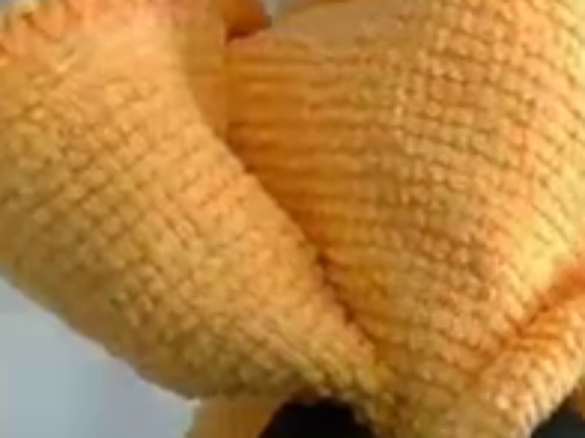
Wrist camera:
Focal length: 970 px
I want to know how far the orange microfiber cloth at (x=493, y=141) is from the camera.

approximately 8.4 cm

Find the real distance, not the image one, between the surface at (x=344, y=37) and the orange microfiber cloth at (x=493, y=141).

approximately 1.8 cm

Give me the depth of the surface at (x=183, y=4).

approximately 9.3 cm

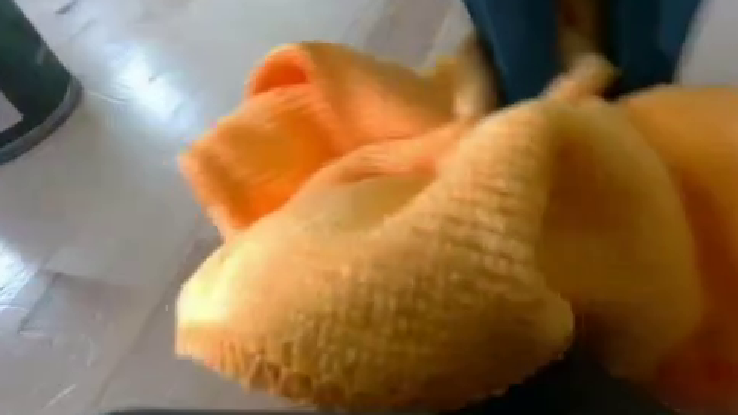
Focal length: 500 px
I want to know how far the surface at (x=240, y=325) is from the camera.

approximately 7.1 cm

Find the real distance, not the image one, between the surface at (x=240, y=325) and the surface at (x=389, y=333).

approximately 2.2 cm

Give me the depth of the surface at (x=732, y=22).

approximately 17.5 cm

